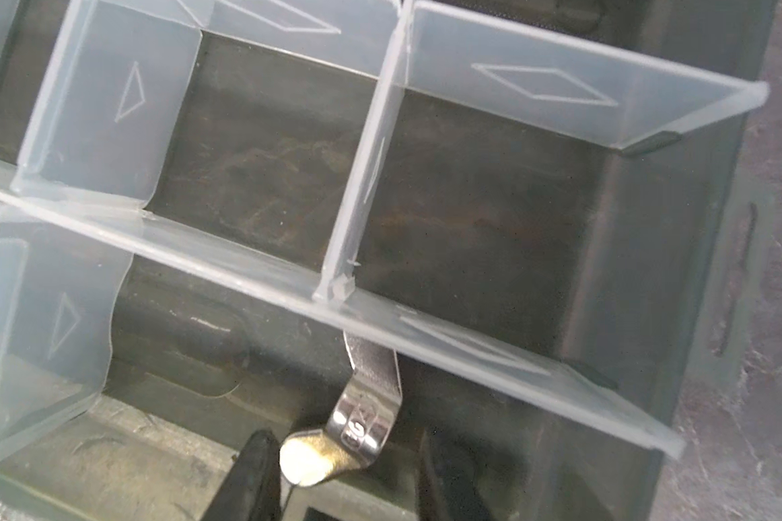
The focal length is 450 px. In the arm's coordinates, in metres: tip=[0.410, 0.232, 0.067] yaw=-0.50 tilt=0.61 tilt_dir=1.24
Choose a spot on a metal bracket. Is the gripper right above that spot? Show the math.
Metal bracket: pixel (354, 426)
Going straight down, the gripper lands at: (357, 416)
Offset right in the image ≈ -0.001 m
Offset up in the image ≈ -0.003 m
Image right, in the arm's axes = (cos(yaw), sin(yaw)) = (cos(-0.50), sin(-0.50)) = (0.878, -0.479)
Image up, in the arm's axes = (-sin(yaw), cos(yaw)) = (0.479, 0.878)
Move = offset right · image right + offset up · image up = -0.001 · (0.878, -0.479) + (-0.003) · (0.479, 0.878) = (-0.002, -0.002) m
Target = tip + move = (0.410, 0.232) + (-0.002, -0.002) = (0.408, 0.230) m
Length of the move = √((-0.002)² + (-0.002)²) = 0.003 m
Lined up (within 0.02 m)? 0.003 < 0.02, so yes
